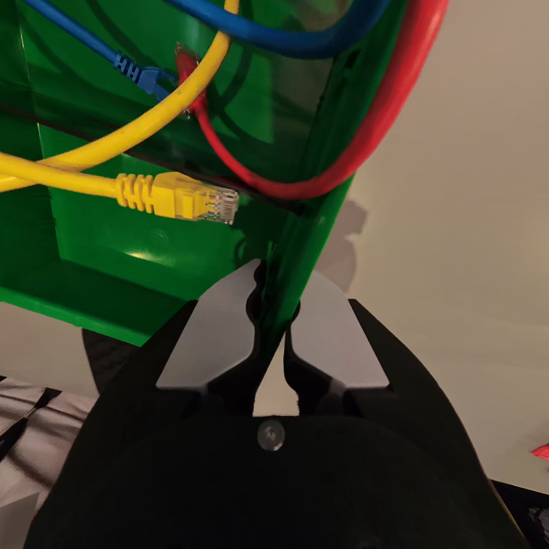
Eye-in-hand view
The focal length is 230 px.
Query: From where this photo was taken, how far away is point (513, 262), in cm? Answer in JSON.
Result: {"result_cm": 16.4}
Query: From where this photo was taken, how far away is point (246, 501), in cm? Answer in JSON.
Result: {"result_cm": 4.1}
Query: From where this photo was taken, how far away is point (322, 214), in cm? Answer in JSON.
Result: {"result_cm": 7.7}
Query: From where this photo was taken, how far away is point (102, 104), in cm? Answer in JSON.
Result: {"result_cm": 14.5}
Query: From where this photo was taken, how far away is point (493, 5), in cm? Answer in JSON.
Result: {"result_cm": 11.1}
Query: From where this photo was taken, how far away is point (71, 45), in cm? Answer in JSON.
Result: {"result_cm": 13.2}
